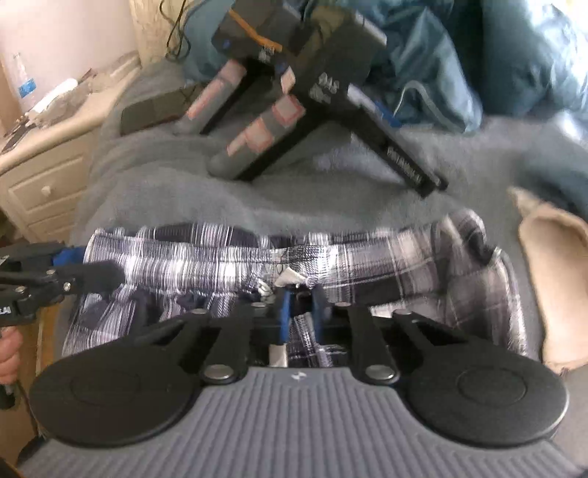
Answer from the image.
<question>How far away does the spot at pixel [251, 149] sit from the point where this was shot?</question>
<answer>Estimated at 253 mm.</answer>
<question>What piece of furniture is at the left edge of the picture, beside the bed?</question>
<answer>A cabinet with drawers</answer>
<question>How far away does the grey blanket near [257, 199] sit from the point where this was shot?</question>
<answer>247 mm.</answer>
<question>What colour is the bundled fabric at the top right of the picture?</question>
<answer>Blue</answer>
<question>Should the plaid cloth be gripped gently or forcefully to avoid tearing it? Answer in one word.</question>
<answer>Gently</answer>
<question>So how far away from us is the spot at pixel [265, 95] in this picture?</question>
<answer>About 356 mm.</answer>
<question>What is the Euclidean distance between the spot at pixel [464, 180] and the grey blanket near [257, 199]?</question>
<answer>Just about 214 mm.</answer>
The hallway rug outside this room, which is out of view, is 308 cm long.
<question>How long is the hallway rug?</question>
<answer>308 cm</answer>
